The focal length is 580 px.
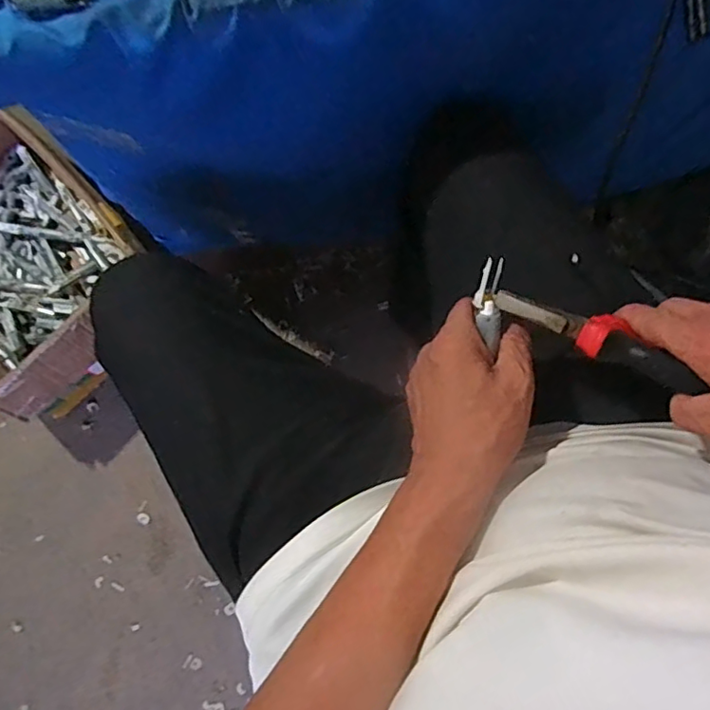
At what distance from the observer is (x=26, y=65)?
0.41 m

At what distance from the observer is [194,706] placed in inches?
34.86

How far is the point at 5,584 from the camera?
943 millimetres

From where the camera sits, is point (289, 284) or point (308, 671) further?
point (289, 284)

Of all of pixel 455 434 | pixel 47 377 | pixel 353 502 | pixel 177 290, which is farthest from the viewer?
pixel 47 377

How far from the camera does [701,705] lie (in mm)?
200

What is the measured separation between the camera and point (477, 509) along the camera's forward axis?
30.8cm

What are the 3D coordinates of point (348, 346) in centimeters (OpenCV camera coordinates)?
(-0.9, -1.3, 99.6)

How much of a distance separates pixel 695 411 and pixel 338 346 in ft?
2.40

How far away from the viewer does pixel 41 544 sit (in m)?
0.94

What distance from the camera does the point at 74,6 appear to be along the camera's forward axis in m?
0.39

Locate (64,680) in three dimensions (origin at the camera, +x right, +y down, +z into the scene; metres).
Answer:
(-0.446, 0.500, 0.895)

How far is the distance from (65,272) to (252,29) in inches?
28.41

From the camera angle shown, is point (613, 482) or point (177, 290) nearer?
point (613, 482)

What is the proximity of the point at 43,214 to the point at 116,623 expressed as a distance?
690 mm

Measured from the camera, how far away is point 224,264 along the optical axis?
3.399ft

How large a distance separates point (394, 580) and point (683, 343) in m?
0.20

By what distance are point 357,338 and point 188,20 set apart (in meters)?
0.64

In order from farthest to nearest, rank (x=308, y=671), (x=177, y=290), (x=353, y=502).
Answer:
(x=177, y=290) > (x=353, y=502) > (x=308, y=671)

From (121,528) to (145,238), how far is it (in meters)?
0.47

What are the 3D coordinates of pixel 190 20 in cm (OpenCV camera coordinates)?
(-10.8, -22.0, 39.1)

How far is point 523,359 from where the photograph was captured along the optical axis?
1.093 ft

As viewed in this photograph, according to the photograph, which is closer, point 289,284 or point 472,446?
point 472,446
